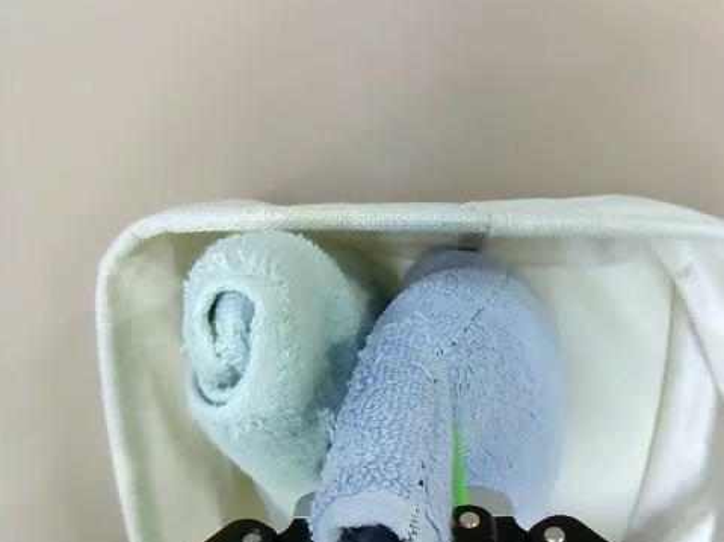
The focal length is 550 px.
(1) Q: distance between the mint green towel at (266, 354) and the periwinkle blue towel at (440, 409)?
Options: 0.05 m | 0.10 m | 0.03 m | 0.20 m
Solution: 0.05 m
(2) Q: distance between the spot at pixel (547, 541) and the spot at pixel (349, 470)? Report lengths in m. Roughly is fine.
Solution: 0.04 m
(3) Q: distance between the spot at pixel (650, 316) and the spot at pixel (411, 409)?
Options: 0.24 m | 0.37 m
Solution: 0.24 m
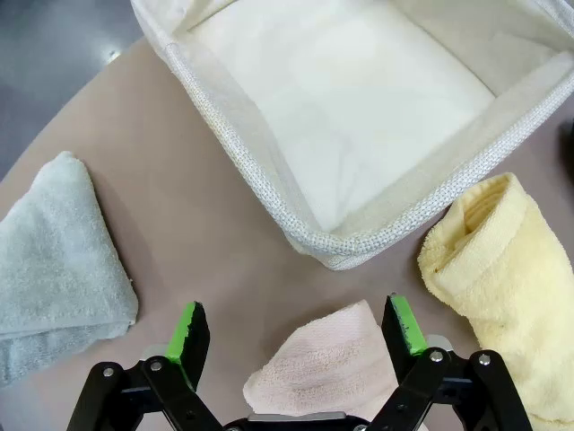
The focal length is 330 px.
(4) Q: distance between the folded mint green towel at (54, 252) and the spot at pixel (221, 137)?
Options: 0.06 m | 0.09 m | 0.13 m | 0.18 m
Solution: 0.18 m
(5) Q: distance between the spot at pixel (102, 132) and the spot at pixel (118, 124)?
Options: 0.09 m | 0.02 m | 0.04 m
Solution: 0.02 m
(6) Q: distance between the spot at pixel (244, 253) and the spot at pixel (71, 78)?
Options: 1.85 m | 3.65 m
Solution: 1.85 m
